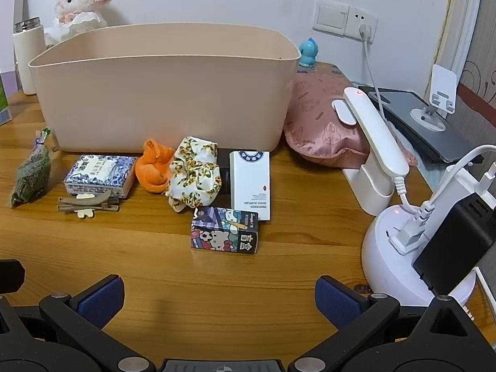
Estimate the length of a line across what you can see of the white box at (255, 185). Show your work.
Actual size ~ 3.3 cm
Edges: (230, 186), (270, 185)
Size in the image = sqrt((270 - 230)**2 + (186 - 185)**2) = 40 px
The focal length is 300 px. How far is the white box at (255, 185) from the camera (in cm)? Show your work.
Depth = focal length * actual size / size in the image = 300 * 3.3 / 40 = 24.8 cm
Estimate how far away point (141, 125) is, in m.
0.29
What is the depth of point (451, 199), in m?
0.18
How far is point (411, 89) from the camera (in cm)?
72.5
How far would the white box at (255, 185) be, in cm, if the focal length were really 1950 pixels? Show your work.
Depth = focal length * actual size / size in the image = 1950 * 3.3 / 40 = 160.9 cm
